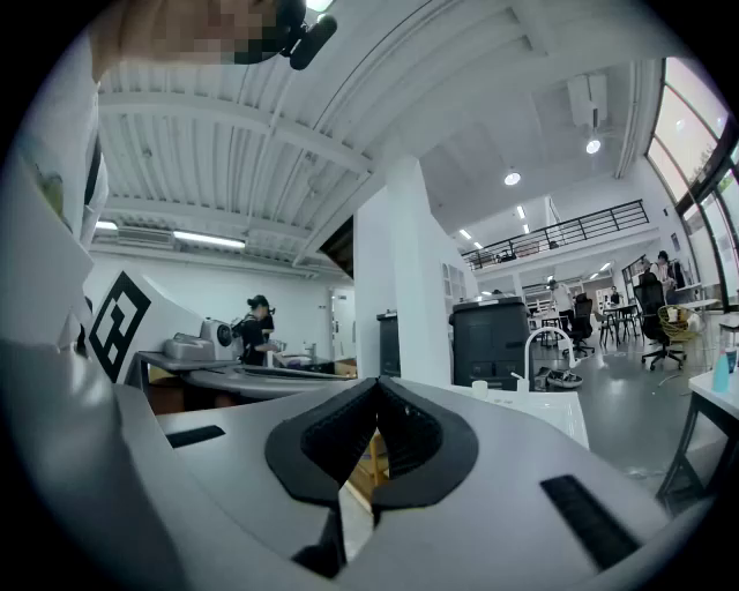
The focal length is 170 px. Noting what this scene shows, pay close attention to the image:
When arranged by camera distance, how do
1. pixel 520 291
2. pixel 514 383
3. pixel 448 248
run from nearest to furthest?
pixel 514 383
pixel 448 248
pixel 520 291

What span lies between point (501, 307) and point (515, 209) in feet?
18.749

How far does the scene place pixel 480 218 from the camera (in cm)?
492.9

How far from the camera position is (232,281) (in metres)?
3.214

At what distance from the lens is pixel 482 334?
41.83 inches

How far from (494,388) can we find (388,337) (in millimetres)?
958

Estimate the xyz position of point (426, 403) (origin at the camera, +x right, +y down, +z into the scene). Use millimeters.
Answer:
(24, 52, 73)

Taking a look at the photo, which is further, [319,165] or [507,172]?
[507,172]

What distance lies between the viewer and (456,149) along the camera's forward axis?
3125mm

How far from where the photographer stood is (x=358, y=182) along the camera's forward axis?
1.630 m

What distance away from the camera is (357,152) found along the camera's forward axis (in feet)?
4.763

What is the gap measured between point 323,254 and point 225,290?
236.4 centimetres

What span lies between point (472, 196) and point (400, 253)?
5162 mm

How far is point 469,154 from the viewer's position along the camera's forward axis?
319.7 cm

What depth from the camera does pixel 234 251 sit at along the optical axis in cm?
314.9

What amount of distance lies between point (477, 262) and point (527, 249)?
69.47 inches

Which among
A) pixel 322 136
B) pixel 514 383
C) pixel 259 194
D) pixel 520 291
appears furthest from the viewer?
pixel 520 291

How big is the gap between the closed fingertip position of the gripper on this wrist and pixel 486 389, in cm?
94.9

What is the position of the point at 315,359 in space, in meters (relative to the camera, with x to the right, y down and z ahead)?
(-0.714, 0.772, 1.924)

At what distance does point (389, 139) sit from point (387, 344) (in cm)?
193.2

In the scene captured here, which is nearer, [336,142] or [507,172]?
[336,142]

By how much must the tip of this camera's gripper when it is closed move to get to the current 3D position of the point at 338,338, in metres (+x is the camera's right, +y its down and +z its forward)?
(-0.866, 0.987, 3.836)

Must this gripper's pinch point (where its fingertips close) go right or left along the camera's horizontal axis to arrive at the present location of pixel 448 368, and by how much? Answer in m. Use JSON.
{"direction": "right", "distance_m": 0.449}

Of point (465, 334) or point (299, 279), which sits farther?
point (299, 279)

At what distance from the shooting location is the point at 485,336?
1047 millimetres

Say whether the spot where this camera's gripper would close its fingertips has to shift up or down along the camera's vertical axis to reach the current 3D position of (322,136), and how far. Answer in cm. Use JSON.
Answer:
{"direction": "up", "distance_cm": 147.9}

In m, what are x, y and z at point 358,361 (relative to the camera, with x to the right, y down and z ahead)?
(-0.183, 0.696, 1.719)
